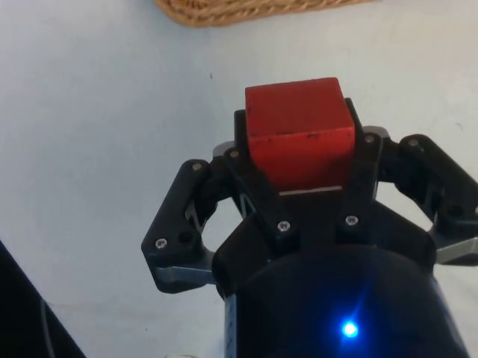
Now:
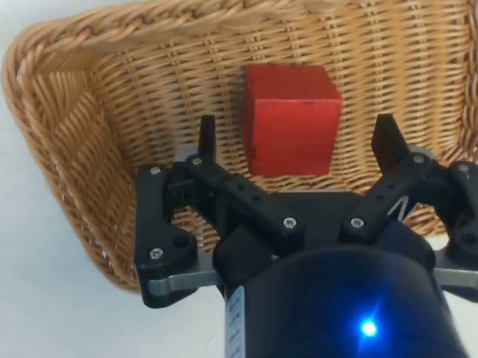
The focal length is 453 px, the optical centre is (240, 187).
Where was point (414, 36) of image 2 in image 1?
out of view
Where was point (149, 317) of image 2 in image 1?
[179, 108]
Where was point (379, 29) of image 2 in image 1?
out of view
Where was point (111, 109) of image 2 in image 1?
out of view
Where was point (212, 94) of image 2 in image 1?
out of view
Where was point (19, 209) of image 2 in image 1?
out of view
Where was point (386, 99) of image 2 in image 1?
out of view
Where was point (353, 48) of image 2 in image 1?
out of view
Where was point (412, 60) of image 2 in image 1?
out of view
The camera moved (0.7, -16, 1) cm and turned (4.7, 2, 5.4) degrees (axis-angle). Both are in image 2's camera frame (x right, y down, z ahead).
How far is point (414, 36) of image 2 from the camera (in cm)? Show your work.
Match in image 1: out of view, so can't triangulate
Depth ≈ 28.8 cm
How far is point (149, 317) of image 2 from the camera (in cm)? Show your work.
Match in image 1: (179, 108)
Lens distortion: small
Without the rotation = (179, 108) rotated by (-4.7, -2, -5.4) degrees = (158, 152)
Parallax in y = 152 - 317 = -165 px
Pixels from centre = 152 - 187 = -35 px
Depth = (focal length * move down - pixels from centre * move ahead) / parallax = (453 * (-16) - (-35) * 1) / (-165) = (-7248 - (-35)) / (-165) = -7213 / (-165) = 43.7 cm
